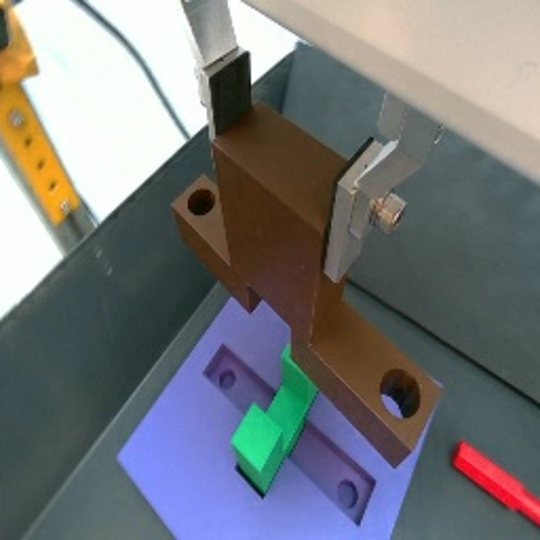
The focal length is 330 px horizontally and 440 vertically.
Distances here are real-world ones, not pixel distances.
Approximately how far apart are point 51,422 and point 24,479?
45 millimetres

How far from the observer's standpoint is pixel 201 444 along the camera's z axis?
1.038ft

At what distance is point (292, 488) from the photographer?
0.292 meters

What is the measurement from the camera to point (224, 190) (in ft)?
0.521

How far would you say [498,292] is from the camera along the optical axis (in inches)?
14.44

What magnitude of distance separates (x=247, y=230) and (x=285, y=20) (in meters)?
0.086

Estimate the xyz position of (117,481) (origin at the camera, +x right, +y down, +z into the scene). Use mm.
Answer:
(-160, 174, 355)

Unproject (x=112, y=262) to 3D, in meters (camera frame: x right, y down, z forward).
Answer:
(-0.163, -0.006, 0.354)

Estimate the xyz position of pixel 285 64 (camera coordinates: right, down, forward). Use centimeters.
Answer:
(3.2, -22.5, 47.9)

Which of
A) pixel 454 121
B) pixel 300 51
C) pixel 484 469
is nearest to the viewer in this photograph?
pixel 454 121

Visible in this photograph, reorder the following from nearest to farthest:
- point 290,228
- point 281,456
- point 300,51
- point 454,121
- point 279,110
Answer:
point 454,121, point 290,228, point 281,456, point 300,51, point 279,110

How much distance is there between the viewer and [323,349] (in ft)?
0.579

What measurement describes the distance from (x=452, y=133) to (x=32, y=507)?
55.0 centimetres

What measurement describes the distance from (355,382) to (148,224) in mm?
288

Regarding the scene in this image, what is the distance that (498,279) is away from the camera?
366mm

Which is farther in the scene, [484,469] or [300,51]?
[300,51]

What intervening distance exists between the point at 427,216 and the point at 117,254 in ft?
1.190

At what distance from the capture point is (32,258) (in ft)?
1.165

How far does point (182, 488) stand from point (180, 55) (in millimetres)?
371

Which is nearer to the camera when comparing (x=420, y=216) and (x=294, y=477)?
(x=294, y=477)

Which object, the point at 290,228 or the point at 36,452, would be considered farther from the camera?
the point at 36,452

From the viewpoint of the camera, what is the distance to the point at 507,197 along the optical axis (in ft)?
1.170

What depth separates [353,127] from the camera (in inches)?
17.21
